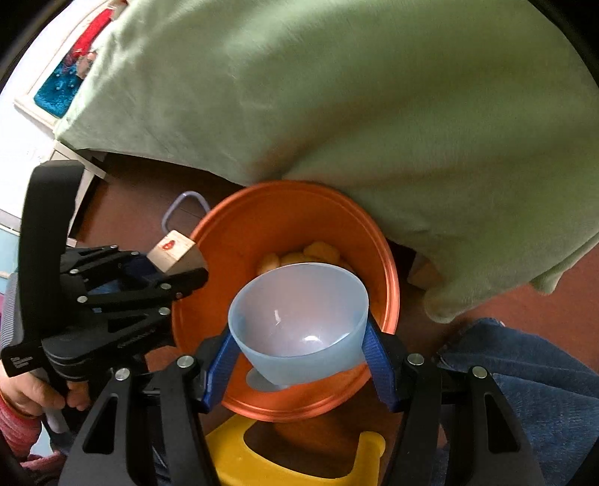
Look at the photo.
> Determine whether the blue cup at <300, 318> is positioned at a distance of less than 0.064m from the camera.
nope
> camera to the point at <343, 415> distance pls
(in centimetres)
roughly 38.6cm
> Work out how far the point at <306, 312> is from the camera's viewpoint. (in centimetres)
roughly 13.5cm
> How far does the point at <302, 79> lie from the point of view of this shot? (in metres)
roughly 0.083m
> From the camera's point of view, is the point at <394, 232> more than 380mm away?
nope
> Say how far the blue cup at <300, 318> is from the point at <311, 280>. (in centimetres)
roughly 2.4cm
